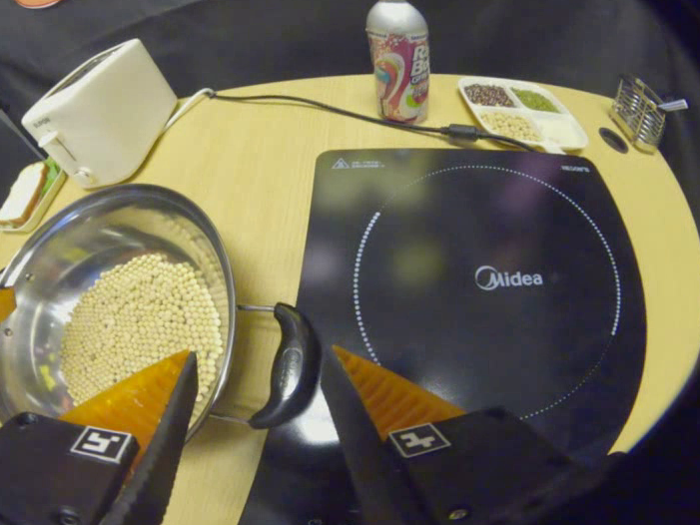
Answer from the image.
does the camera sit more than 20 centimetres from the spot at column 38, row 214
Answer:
yep
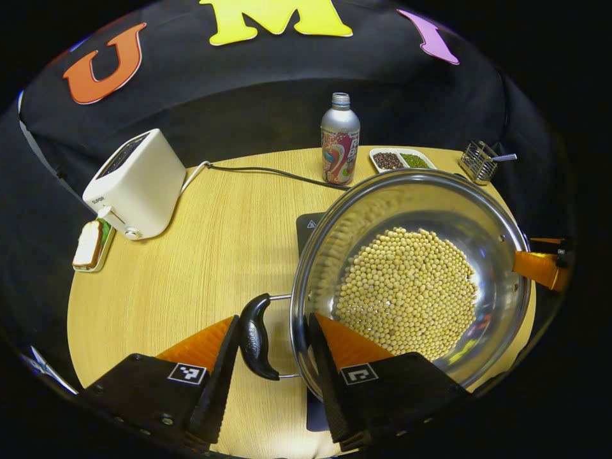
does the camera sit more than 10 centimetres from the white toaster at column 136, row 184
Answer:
yep
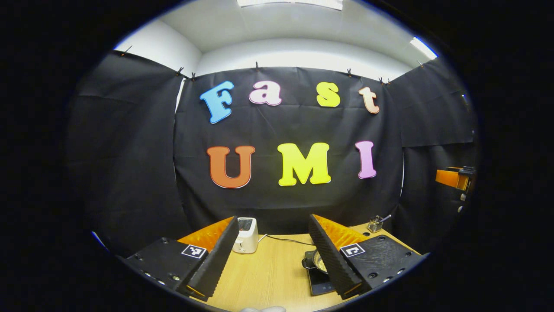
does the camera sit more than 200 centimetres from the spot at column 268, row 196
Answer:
nope
